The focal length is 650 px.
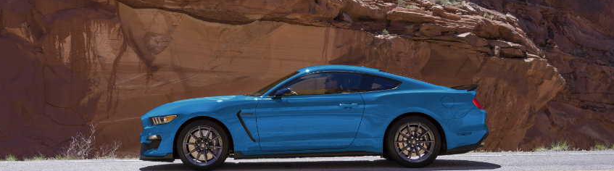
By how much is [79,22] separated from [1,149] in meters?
3.51

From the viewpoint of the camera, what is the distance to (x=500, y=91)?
2056cm

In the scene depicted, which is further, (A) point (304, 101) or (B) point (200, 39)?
(B) point (200, 39)

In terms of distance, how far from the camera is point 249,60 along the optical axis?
17180mm

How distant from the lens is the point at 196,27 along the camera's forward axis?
16.9 meters

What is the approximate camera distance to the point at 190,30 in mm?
16754

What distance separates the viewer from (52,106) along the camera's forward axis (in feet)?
49.6

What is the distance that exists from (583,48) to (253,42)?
22010 mm

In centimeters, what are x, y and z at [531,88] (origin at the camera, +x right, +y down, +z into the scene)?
(714, 8, 2106)

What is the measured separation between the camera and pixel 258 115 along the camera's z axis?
730cm

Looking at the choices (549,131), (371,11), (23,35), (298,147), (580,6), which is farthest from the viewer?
(580,6)

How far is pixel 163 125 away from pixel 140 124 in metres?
8.86

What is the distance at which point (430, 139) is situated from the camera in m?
7.61

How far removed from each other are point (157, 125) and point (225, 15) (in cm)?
1024

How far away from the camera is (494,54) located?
66.2 ft

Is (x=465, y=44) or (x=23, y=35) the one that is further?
(x=465, y=44)

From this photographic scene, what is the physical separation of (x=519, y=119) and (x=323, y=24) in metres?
7.65

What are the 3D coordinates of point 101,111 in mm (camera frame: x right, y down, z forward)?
(-4944, 637, 15521)

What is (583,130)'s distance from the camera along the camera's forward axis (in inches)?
1165

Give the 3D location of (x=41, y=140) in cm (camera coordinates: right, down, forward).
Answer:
(-603, 126, 1458)

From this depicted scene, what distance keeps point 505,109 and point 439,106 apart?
552 inches

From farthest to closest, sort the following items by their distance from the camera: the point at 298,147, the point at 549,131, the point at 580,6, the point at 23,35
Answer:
the point at 580,6, the point at 549,131, the point at 23,35, the point at 298,147

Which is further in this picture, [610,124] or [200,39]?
[610,124]
